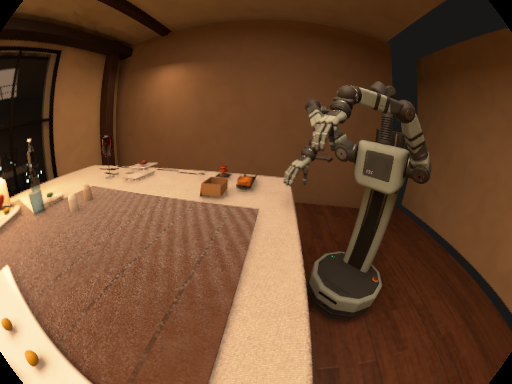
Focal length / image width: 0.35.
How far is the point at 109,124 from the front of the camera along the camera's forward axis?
2.45m

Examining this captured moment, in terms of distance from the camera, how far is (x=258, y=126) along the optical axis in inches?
101.01

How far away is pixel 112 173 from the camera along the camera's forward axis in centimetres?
111.5

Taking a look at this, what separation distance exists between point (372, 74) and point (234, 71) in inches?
85.77

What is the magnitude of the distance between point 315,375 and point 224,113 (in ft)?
9.96

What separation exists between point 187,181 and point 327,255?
43.18 inches

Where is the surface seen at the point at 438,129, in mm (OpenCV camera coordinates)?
(3151, -1079, 1859)

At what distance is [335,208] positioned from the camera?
2706 mm

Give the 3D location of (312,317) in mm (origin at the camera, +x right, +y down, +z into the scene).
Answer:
(369, 819, 950)

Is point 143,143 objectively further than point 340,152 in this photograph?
Yes

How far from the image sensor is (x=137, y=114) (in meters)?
2.71

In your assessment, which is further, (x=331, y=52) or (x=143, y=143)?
(x=143, y=143)

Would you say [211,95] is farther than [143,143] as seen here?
No

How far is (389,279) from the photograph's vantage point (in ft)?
3.91

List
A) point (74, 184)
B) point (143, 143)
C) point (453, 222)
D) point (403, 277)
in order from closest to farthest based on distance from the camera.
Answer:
point (74, 184) < point (403, 277) < point (453, 222) < point (143, 143)

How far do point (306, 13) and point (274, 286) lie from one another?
328.0 centimetres

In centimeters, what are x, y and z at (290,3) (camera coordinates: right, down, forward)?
(48.4, -264.4, 152.5)

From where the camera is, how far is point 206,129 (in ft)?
8.77

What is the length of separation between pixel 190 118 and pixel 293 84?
5.527ft

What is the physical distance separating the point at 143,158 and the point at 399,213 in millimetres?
4902

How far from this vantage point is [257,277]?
374 millimetres

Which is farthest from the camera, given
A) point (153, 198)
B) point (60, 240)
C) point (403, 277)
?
point (403, 277)

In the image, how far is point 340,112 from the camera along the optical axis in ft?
1.43
